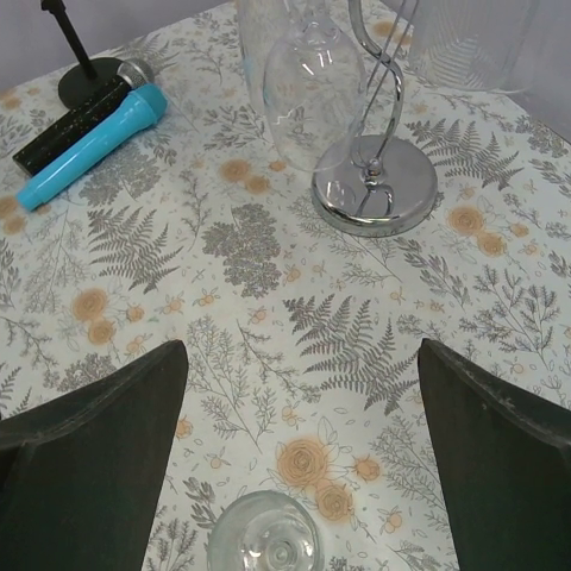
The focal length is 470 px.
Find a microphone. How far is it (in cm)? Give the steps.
Pixel: (143, 107)
Opposite edges: (28, 209), (161, 91)
Span in pixels = sqrt((161 - 28)^2 + (209 - 91)^2) = 178 px
Physical span: about 23.1 cm
Distance from the camera = focal length * physical span / span in pixels = 470 * 23.1 / 178 = 61.0 cm
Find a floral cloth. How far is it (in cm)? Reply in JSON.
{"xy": [541, 270], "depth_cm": 48.2}
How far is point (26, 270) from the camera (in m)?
0.54
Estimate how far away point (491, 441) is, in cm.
9.2
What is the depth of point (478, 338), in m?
0.45
